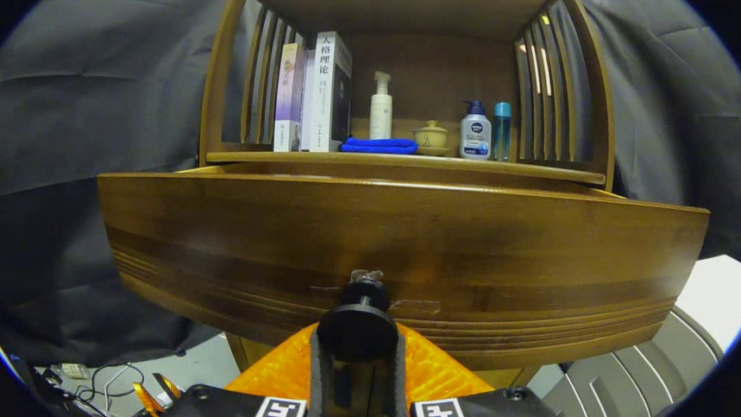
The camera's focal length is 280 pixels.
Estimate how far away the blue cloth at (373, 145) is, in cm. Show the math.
True span ≈ 13.4 cm
Opposite edges: (342, 145), (417, 146)
Span in pixels = √((417 − 342)² + (146 − 145)²) = 75 px
Depth = focal length × true span / span in pixels = 280 × 13.4 / 75 = 50.0 cm
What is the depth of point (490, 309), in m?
0.147
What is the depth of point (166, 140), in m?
0.736
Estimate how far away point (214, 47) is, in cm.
31.1
